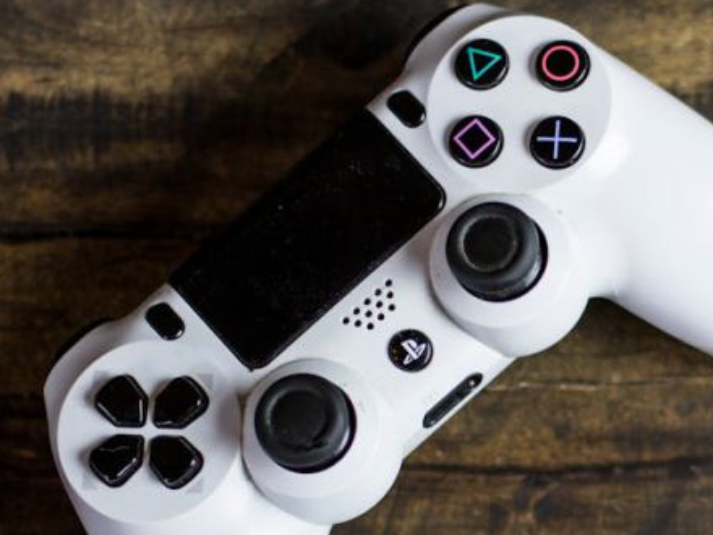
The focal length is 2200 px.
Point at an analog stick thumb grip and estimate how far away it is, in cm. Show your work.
Pixel: (496, 252)
Opposite edges: (456, 222), (537, 281)
Apparent size = √((537 - 456)² + (281 - 222)²) = 100 px
Actual size ≈ 2.1 cm
Depth = focal length · actual size / apparent size = 2200 · 2.1 / 100 = 46.2 cm
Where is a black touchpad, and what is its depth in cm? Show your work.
Pixel: (310, 242)
Opposite edges: (209, 326), (407, 154)
Apparent size = √((407 - 209)² + (326 - 154)²) = 262 px
Actual size ≈ 5.6 cm
Depth = focal length · actual size / apparent size = 2200 · 5.6 / 262 = 47.0 cm
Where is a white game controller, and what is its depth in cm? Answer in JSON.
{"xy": [402, 349], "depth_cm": 46.7}
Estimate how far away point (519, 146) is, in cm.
46.8
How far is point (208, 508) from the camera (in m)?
0.461
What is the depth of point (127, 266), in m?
0.527
